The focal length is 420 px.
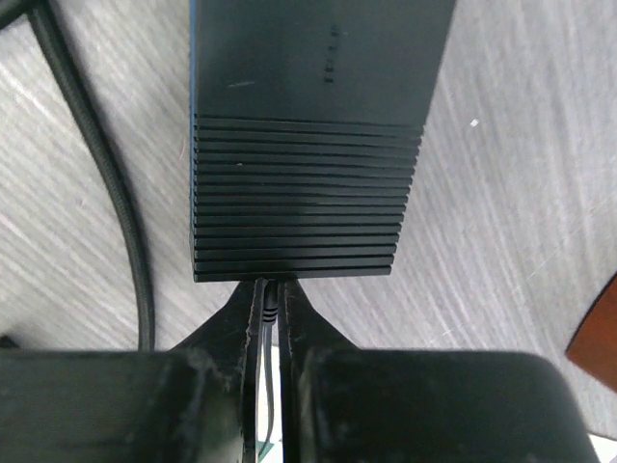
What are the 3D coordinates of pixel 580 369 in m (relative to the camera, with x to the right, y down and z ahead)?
(0.166, 0.084, 0.264)

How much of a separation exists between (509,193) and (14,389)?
18.6 centimetres

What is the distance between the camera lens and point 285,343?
0.083 metres

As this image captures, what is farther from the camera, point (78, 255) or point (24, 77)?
point (78, 255)

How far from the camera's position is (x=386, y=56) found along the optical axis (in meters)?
0.109

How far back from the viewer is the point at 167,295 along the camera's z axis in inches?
6.20

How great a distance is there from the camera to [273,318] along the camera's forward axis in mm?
128

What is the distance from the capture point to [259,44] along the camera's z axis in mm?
102

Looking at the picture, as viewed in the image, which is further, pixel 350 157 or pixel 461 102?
pixel 461 102

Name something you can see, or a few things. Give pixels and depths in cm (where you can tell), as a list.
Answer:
- thick black cable [123,211]
- small black plug [267,308]
- switch [312,144]: 11.6 cm

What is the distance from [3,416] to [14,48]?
0.377 ft

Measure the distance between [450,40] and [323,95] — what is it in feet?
0.195

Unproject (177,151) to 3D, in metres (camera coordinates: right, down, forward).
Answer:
(-0.043, -0.026, 0.133)

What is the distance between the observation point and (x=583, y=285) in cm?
22.4

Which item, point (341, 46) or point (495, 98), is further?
point (495, 98)

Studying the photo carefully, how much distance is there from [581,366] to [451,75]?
188 millimetres

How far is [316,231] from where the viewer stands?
0.418 feet

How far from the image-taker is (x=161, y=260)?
149 mm
